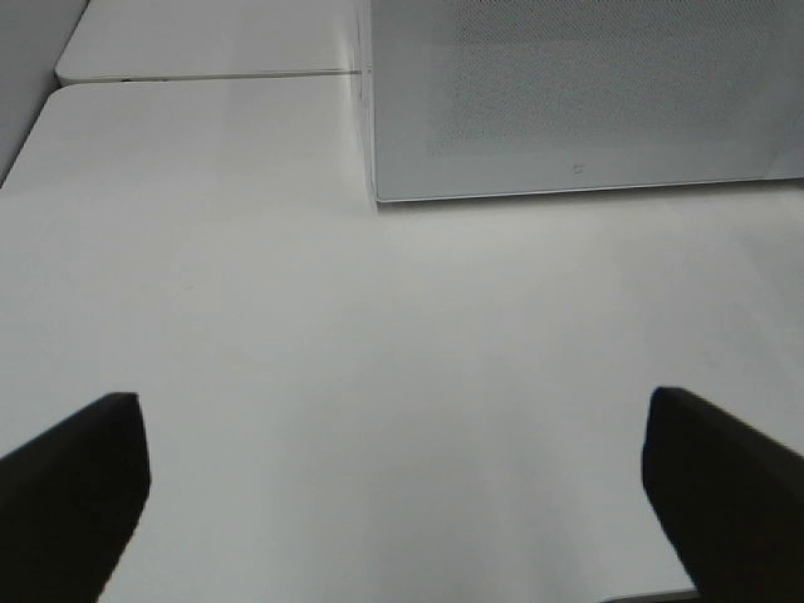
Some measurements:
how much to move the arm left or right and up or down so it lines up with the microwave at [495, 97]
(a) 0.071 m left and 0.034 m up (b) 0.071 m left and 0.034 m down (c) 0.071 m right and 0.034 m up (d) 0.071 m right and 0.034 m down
c

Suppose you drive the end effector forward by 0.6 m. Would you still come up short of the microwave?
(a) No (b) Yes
a

